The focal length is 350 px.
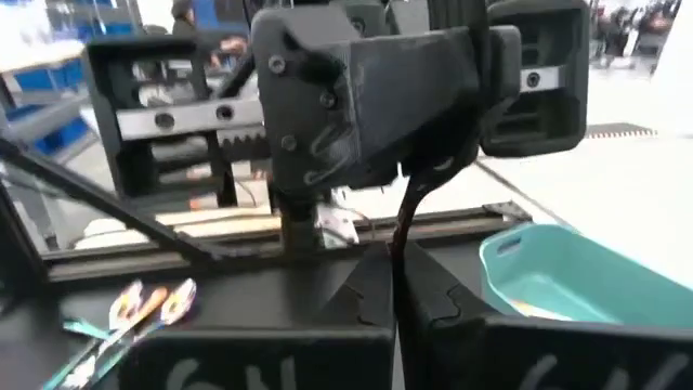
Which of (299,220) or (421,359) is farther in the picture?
(299,220)

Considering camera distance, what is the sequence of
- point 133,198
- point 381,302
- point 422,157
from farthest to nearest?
1. point 133,198
2. point 422,157
3. point 381,302

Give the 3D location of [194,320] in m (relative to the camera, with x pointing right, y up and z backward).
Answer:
(-0.189, -0.147, -0.417)

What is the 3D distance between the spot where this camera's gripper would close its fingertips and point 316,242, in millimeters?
415

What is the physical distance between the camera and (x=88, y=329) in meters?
0.40

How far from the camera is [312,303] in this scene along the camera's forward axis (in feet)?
1.44

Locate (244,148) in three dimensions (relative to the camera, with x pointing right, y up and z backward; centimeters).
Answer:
(-4.1, 1.8, -13.4)

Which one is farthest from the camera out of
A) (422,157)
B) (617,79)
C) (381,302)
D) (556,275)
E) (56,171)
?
(617,79)

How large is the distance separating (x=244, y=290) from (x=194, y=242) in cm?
10.5

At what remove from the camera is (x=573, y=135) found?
146 millimetres

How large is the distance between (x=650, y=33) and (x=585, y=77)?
21.162 feet

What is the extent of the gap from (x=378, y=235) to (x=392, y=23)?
0.44 metres

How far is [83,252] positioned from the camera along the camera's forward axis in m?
0.51

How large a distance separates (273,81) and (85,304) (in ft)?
1.61

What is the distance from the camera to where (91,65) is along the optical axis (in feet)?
0.38

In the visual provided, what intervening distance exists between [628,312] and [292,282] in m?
0.40

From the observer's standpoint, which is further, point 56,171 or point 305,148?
point 56,171

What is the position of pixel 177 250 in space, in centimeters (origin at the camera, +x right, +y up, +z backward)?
(-24.3, -7.5, -48.5)

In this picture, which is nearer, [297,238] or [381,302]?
[381,302]

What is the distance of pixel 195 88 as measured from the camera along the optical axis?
0.418ft

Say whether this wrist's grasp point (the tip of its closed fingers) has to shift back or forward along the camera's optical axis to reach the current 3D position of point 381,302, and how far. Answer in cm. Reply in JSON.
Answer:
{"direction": "back", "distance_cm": 4.0}

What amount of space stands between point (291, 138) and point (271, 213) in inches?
20.31

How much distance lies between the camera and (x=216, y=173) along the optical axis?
138 mm

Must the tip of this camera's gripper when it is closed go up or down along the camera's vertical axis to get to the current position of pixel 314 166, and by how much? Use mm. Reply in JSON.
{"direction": "up", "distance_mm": 28}

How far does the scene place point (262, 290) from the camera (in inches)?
18.18

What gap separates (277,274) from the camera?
1.608 ft

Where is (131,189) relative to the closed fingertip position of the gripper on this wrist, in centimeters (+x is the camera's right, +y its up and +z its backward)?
(-9.2, 2.1, -2.0)
